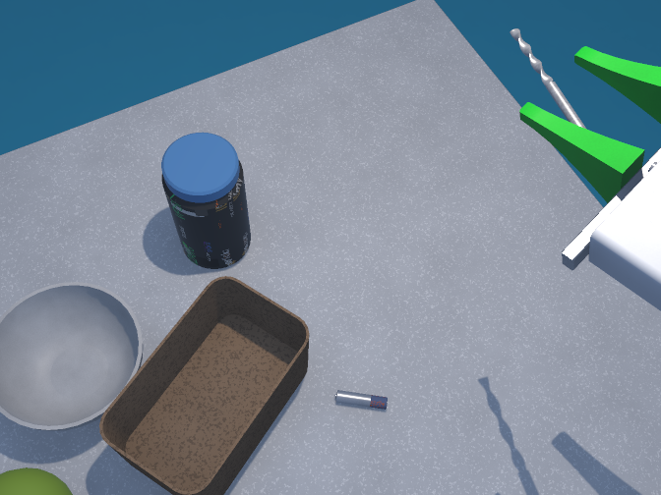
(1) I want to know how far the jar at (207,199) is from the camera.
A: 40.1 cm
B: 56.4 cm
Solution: B
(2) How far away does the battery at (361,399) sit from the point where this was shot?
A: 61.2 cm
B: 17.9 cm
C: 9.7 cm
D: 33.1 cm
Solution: A
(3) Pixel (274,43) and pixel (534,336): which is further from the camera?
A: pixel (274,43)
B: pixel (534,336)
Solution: A
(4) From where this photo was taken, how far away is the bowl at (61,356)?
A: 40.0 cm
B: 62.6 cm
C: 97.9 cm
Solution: B
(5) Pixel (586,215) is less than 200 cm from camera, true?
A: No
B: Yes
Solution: B
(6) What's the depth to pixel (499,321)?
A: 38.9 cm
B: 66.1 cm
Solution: B
